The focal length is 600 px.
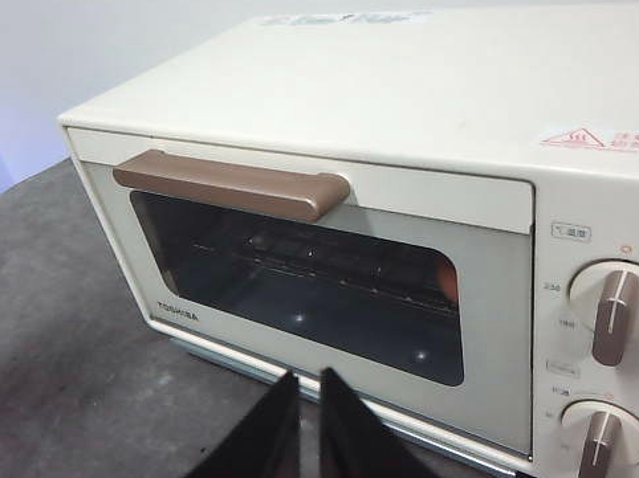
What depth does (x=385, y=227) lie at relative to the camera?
0.271m

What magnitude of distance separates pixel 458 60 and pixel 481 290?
0.133m

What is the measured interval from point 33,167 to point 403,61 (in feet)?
2.928

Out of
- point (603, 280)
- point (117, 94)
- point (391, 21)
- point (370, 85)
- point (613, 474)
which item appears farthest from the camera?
point (391, 21)

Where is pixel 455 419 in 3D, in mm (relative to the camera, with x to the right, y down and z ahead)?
(73, 97, 322)

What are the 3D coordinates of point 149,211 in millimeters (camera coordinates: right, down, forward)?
(-115, -19, 400)

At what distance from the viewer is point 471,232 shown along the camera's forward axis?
24.7 cm

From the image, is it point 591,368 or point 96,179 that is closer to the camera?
point 591,368

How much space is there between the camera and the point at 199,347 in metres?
0.442

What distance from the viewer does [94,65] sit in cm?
87.1

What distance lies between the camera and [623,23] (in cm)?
32.3

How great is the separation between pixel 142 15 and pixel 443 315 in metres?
0.666

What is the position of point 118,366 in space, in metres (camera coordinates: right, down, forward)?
(-0.161, 0.102, 0.477)

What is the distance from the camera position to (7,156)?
3.466 ft

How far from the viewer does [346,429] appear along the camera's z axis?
0.093 metres

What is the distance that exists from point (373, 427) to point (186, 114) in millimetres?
266

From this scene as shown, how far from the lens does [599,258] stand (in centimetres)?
22.0

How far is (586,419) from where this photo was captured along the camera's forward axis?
0.262 meters

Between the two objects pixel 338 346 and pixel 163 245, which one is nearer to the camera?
pixel 338 346

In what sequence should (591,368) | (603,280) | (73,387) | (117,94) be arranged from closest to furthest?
(603,280), (591,368), (117,94), (73,387)

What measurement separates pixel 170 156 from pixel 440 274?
155 millimetres

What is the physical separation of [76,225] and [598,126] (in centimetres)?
61.3
